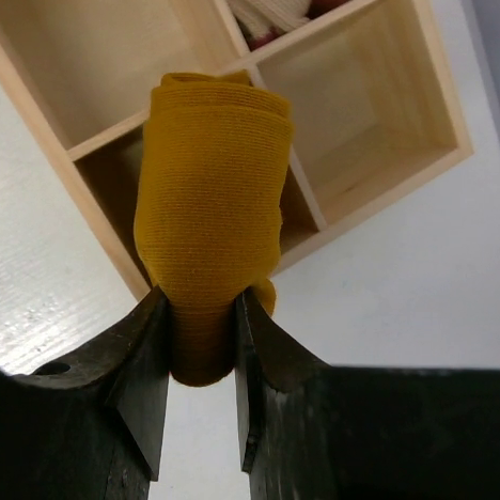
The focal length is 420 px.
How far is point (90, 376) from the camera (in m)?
0.070
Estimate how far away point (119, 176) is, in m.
0.199
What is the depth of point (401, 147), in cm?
22.4
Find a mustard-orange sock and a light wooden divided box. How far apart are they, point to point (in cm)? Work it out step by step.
Mustard-orange sock: pixel (211, 190), depth ~ 11.7 cm
Light wooden divided box: pixel (446, 83), depth ~ 18.5 cm
Gap in the image plane ~ 11.8 cm
Depth gap = 18.5 - 11.7 = 6.8 cm
Total distance = sqrt(gap in the image plane**2 + depth gap**2) = sqrt(11.8**2 + 6.8**2) = 13.6 cm
